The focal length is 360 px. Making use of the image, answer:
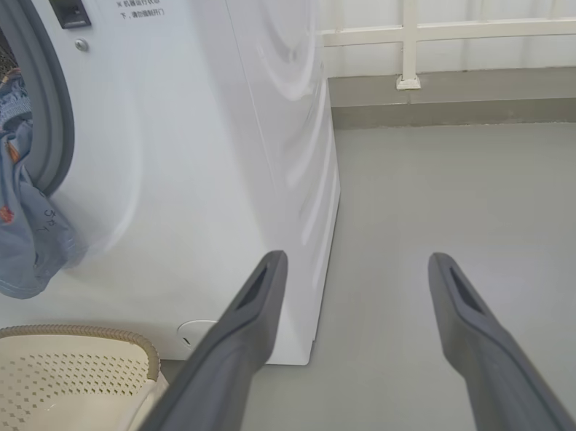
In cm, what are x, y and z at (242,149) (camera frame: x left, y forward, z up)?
(3.4, 28.1, 5.0)

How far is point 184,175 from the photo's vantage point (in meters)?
0.30

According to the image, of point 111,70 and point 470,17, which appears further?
point 470,17

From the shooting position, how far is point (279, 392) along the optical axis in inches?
19.24

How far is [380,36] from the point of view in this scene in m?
0.87

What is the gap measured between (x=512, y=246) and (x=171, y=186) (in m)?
0.55

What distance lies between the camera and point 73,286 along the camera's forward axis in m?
0.45

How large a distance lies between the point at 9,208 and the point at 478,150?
838 millimetres

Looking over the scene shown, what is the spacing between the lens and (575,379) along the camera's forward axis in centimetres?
39.1

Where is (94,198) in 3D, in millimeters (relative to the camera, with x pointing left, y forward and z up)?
(183, 368, 16)

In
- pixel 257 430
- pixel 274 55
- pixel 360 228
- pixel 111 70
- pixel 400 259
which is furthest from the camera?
pixel 360 228

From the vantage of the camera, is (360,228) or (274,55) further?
(360,228)

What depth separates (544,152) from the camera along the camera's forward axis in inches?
28.76

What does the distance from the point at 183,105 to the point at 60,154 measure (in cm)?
15.2

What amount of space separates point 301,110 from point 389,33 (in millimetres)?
586

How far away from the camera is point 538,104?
799mm

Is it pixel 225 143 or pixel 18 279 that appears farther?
pixel 18 279

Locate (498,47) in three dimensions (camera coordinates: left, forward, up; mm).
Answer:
(-593, 905, 479)

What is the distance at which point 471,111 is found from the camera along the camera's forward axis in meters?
0.85

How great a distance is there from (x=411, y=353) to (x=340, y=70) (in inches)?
32.78

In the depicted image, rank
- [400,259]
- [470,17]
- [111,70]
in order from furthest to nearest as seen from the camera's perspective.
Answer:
[470,17]
[400,259]
[111,70]

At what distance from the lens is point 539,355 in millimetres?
425

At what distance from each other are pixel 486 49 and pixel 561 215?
58.1cm
